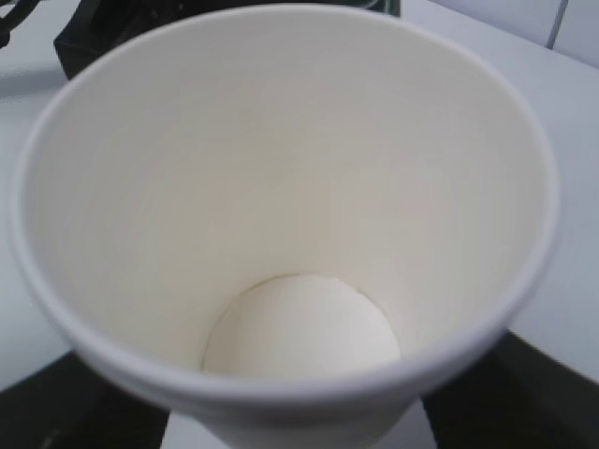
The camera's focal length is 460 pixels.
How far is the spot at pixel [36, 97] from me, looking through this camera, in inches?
14.9
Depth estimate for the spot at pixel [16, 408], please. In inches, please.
2.7
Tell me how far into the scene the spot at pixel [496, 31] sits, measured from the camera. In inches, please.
20.3
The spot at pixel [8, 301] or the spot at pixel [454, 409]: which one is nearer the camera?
spot at pixel [454, 409]
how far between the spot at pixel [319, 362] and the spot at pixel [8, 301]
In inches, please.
6.2
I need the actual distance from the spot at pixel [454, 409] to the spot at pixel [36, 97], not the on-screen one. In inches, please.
15.8
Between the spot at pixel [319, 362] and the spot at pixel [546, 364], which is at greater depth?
spot at pixel [319, 362]
